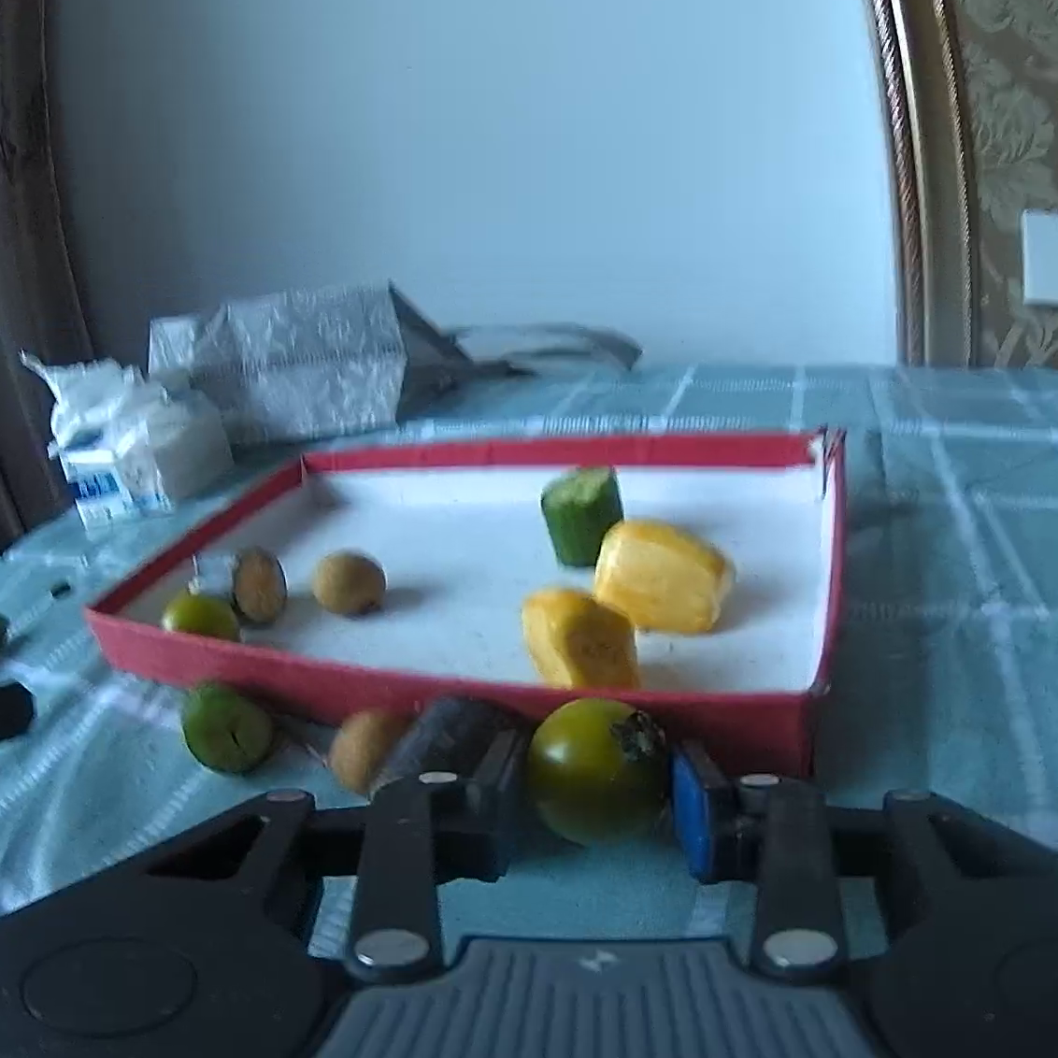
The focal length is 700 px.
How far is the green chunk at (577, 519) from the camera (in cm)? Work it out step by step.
Actual span ≈ 3.2 cm
Opposite edges: (547, 526), (622, 511)
Span in the image = √((622 − 547)² + (526 − 511)²) = 76 px
Depth = focal length × actual span / span in the image = 700 × 3.2 / 76 = 29.5 cm
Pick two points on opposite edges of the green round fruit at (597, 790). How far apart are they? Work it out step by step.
Actual span ≈ 2.9 cm
Opposite edges: (597, 698), (597, 843)
Span in the image = 843 − 698 = 145 px
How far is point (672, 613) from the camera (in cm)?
24.2
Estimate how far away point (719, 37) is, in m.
0.54
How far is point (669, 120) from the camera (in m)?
0.61
